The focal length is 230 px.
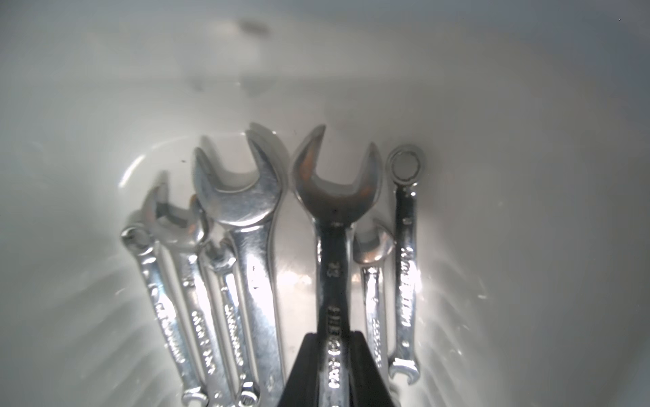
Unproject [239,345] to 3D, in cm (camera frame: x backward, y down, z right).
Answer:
(-12.7, 7.1, -4.9)

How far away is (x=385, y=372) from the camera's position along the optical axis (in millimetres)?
133

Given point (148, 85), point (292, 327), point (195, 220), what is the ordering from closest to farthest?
point (148, 85) < point (195, 220) < point (292, 327)

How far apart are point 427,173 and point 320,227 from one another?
50mm

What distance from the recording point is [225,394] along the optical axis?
0.137 meters

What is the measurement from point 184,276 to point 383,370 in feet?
0.389

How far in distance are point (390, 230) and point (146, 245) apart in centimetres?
11.2

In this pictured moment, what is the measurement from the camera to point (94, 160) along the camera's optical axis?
3.48 inches

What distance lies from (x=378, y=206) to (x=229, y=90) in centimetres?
7.2

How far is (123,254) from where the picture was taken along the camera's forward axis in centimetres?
10.7

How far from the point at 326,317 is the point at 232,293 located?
0.055 m

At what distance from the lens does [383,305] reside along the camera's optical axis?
11.8 centimetres

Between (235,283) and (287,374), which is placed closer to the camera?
(235,283)

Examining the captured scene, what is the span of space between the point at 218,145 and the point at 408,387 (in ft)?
0.537

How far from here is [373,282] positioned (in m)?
0.113

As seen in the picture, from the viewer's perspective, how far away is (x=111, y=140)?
0.086 m

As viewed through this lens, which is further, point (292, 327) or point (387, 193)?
point (292, 327)

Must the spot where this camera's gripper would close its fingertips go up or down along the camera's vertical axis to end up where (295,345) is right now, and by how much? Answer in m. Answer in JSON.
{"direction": "down", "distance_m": 0.021}

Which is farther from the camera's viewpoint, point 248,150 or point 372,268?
point 372,268

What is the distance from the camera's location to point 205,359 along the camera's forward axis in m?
0.129

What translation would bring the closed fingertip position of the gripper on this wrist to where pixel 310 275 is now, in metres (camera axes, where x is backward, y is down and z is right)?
(-0.018, -0.020, -0.009)

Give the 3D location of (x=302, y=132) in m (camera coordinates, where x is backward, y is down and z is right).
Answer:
(-0.088, -0.027, -0.009)

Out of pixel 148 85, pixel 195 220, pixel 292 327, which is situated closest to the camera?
pixel 148 85

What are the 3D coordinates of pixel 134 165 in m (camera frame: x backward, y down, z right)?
(-0.091, -0.016, -0.077)

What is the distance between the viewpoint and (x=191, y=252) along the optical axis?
106 mm

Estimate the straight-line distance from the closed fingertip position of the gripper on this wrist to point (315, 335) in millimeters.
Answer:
9

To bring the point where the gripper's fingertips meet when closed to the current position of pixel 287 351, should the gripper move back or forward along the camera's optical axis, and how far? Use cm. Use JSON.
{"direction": "forward", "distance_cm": 3.4}
